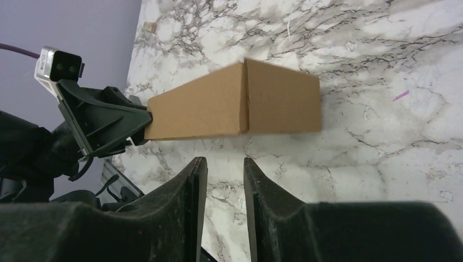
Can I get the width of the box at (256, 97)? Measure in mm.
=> I'd say 49 millimetres.
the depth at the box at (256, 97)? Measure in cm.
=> 16.1 centimetres, roughly.
